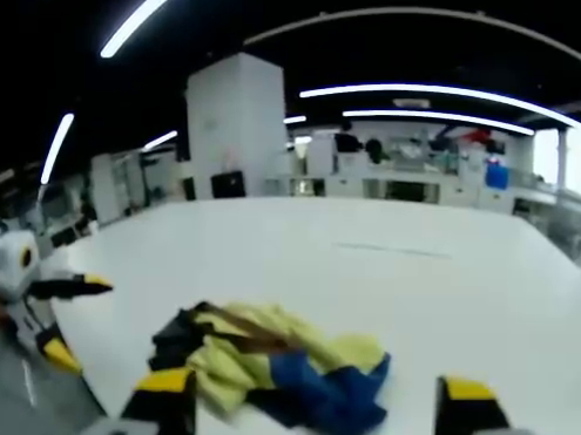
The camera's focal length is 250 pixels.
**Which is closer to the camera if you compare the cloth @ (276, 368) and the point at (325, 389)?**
From the camera's viewpoint, the closer of the cloth @ (276, 368) and the point at (325, 389) is the point at (325, 389).

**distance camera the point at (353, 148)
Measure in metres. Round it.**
The camera is separated from the point at (353, 148) by 4.42 metres.

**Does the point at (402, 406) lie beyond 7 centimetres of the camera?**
Yes.

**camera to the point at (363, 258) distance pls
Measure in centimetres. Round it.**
From the lens, the point at (363, 258) is about 51 centimetres away.

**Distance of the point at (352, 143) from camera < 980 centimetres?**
Yes.

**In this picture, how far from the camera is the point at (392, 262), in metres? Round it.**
The estimated depth of the point at (392, 262) from the camera is 0.48 metres.

